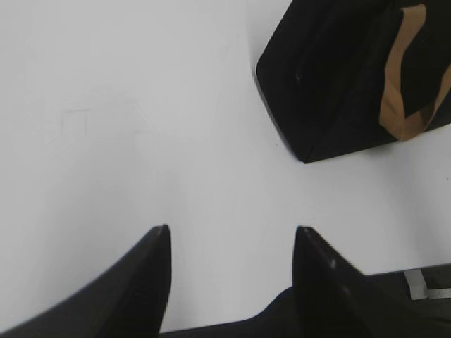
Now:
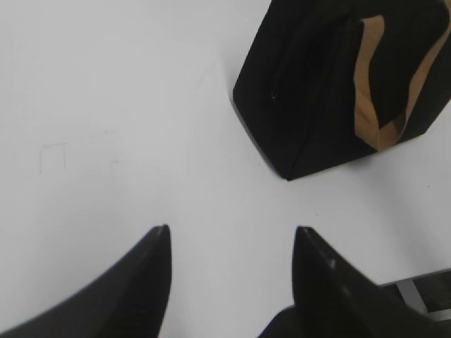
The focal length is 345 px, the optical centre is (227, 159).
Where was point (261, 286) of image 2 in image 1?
[268, 266]
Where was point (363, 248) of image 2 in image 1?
[372, 237]
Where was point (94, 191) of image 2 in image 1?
[113, 162]
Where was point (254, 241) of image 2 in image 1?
[265, 221]
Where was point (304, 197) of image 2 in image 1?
[319, 181]
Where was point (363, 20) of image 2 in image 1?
[403, 9]
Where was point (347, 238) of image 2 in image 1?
[357, 225]
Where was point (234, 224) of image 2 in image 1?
[247, 204]
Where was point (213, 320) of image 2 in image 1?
[220, 294]
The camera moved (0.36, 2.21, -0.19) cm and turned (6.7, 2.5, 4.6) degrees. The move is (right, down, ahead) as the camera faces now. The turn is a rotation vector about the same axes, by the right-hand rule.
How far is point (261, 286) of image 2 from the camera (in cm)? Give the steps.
Same point in image 1: (268, 266)
Lens distortion: small
Without the rotation = (268, 266) rotated by (-6.7, -2.5, -4.6) degrees = (265, 308)
Shift in y = 308 − 286 = 22 px
Pixels from centre = 308 − 159 = 149 px
Depth = (focal length × move down − pixels from centre × move ahead) / shift = (345 × 2.21 − 149 × (-0.19)) / 22 = (762.45 − (-28.31)) / 22 = 790.76 / 22 = 35.9 cm
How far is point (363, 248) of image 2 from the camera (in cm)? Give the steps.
Same point in image 1: (372, 237)
Lens distortion: small
Without the rotation = (372, 237) rotated by (-6.7, -2.5, -4.6) degrees = (366, 267)
Shift in y = 267 − 248 = 19 px
Pixels from centre = 267 − 159 = 108 px
Depth = (focal length × move down − pixels from centre × move ahead) / shift = (345 × 2.21 − 108 × (-0.19)) / 19 = (762.45 − (-20.52)) / 19 = 782.97 / 19 = 41.2 cm
